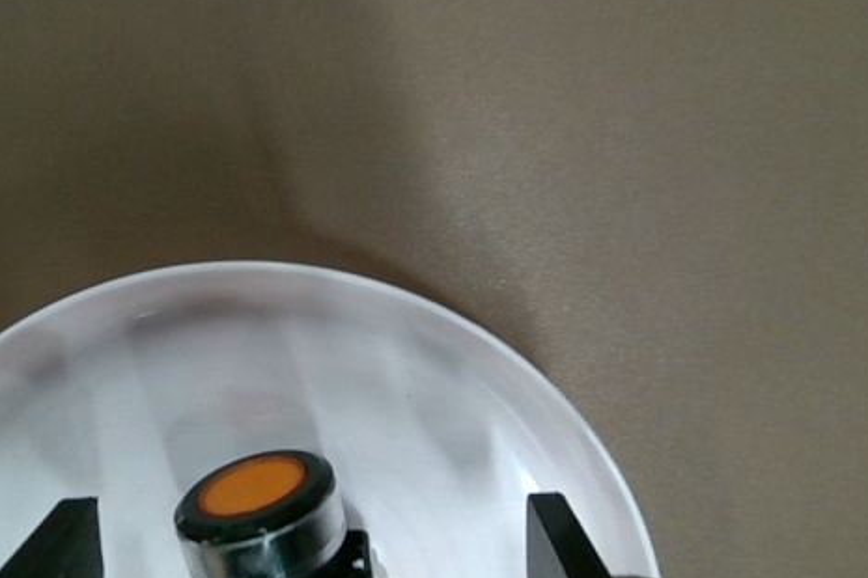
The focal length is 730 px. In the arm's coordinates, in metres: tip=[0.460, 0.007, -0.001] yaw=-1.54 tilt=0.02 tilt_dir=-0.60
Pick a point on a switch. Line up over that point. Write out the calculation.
Switch: pixel (254, 508)
Spot straight below the gripper: (313, 508)
Error right in the picture ≈ -0.011 m
Error up in the picture ≈ 0.009 m
Picture right, in the arm's axes = (cos(yaw), sin(yaw)) = (cos(-1.54), sin(-1.54)) = (0.031, -1.000)
Picture up, in the arm's axes = (-sin(yaw), cos(yaw)) = (1.000, 0.031)
Move = error right * picture right + error up * picture up = -0.011 * (0.031, -1.000) + 0.009 * (1.000, 0.031) = (0.009, 0.011) m
Target = tip + move = (0.460, 0.007) + (0.009, 0.011) = (0.469, 0.018) m
Length of the move = sqrt(0.009^2 + 0.011^2) = 0.014 m
Already lined up (within 0.02 m)? 0.014 < 0.02, so yes
